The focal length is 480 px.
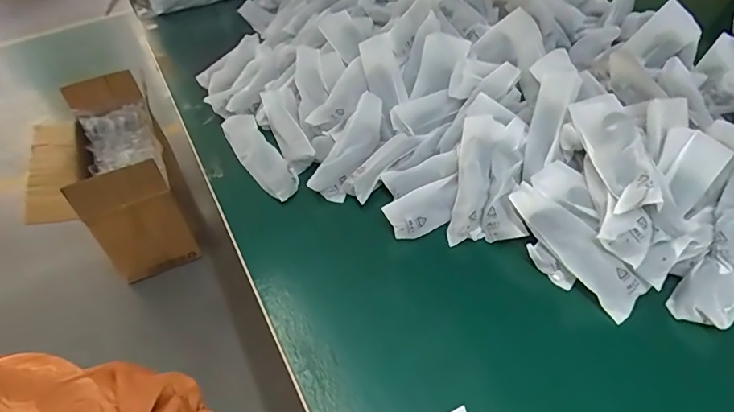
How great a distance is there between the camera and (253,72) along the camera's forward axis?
2.446 ft

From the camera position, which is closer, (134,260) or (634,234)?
(634,234)

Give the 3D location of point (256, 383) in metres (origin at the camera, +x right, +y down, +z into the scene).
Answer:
(-0.392, 0.629, 1.697)

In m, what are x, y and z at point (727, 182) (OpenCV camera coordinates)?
(0.359, -0.024, 0.477)

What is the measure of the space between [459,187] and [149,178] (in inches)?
41.66

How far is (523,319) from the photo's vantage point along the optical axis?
54.4 centimetres

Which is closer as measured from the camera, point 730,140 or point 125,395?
point 125,395

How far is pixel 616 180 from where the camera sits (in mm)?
449

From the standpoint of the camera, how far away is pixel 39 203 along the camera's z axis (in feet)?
4.350

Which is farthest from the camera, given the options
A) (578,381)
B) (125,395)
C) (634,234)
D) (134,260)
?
(134,260)

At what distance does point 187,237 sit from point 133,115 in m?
0.609

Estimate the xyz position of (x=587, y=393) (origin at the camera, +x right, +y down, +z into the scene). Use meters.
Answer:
(0.241, 0.206, 0.525)

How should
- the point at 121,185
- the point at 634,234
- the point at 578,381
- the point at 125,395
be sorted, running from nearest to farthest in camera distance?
the point at 125,395 → the point at 634,234 → the point at 578,381 → the point at 121,185

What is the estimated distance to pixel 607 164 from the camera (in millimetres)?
465

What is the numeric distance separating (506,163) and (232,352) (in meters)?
1.419

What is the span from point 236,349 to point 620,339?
4.664 feet

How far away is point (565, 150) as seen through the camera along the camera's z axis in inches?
20.90

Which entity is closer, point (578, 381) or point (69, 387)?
point (69, 387)

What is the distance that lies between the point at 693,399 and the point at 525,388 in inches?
6.43

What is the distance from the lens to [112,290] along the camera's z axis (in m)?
1.604

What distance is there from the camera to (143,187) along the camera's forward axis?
134.4 cm

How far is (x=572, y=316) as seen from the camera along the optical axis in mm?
530

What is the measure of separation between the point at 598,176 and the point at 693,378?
0.234 meters
